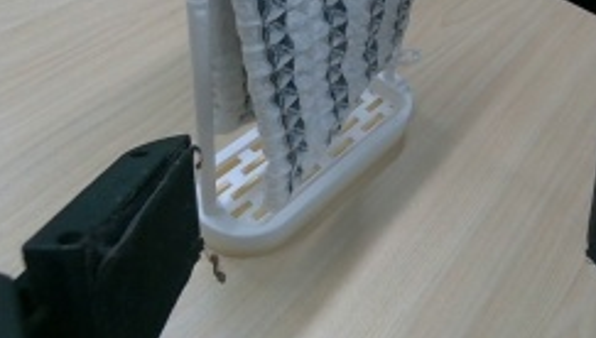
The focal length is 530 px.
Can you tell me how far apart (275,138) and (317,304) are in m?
0.117

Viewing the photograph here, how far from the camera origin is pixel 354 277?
298mm

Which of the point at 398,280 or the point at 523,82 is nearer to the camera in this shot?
the point at 398,280

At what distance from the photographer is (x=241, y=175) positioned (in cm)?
32.1

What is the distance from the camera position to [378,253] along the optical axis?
1.010ft

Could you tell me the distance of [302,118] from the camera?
219 mm

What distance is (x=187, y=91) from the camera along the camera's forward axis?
14.70 inches

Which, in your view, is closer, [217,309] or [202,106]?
[202,106]

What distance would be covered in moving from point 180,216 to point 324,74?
0.466 feet

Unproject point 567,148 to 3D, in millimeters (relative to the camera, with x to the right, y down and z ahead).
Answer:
(194, -15, 365)

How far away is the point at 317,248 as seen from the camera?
0.307 metres

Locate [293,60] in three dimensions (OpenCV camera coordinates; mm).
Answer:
(-2, -41, 197)

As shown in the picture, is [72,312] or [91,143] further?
[91,143]

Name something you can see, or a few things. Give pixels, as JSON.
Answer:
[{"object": "white rack", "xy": [307, 187]}]

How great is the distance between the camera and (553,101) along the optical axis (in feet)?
1.286

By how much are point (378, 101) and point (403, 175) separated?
0.056 metres

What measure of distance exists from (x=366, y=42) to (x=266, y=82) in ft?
0.262

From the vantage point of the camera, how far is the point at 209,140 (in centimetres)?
23.7
